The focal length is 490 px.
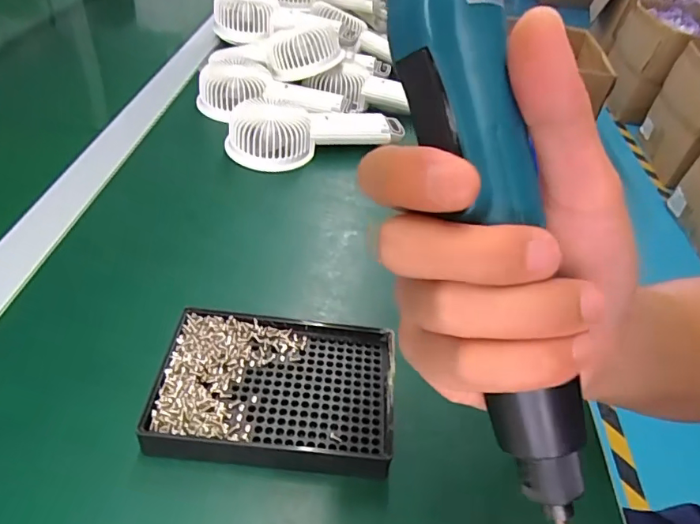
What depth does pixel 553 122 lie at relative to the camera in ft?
0.48

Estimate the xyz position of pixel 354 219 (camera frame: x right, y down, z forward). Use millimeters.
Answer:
(4, -38, 438)

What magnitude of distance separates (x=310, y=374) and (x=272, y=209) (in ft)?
0.60

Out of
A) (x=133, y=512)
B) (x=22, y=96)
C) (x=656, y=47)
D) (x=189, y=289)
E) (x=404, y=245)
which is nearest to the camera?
(x=404, y=245)

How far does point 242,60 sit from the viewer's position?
0.55 m

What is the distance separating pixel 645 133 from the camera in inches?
79.70

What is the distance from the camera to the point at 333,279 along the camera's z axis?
382 mm

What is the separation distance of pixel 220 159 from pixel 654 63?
2.07 m

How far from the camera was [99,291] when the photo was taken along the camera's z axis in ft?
1.15

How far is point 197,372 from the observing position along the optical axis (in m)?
0.29

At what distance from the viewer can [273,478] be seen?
269mm

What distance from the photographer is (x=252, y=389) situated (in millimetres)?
290

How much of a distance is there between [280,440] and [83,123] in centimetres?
139.5

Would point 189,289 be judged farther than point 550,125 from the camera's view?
Yes

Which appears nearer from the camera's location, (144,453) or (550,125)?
(550,125)

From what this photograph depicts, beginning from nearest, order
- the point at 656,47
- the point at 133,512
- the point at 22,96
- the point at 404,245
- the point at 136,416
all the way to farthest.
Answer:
the point at 404,245 < the point at 133,512 < the point at 136,416 < the point at 22,96 < the point at 656,47

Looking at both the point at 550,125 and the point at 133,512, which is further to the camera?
the point at 133,512

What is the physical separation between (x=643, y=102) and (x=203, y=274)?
2319 mm

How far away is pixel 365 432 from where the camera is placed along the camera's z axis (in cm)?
27.9

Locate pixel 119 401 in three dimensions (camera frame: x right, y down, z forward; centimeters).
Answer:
(-13.9, 8.4, 29.4)

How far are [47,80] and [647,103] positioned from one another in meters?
2.25

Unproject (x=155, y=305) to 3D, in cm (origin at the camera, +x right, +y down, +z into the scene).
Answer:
(-14.1, 3.1, 35.2)

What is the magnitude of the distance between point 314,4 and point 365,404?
54.7cm
